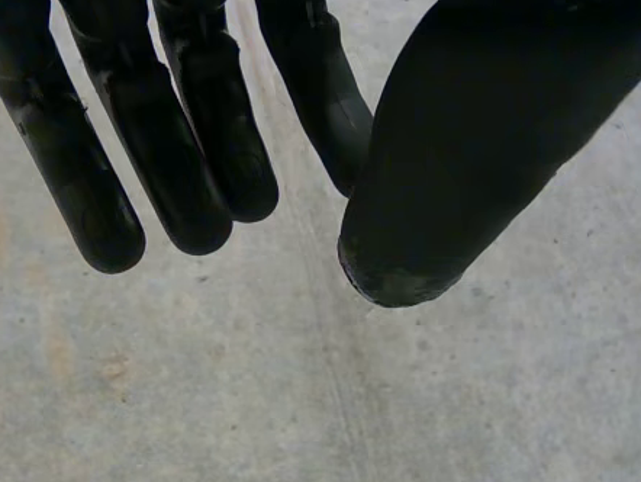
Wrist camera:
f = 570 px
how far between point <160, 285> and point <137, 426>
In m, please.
0.157 m

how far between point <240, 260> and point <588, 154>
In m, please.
0.533 m

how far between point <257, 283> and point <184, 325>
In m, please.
0.098 m

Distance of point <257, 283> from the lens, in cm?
67.3 cm

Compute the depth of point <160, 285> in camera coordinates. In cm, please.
64.3 cm

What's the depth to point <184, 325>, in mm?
637 mm

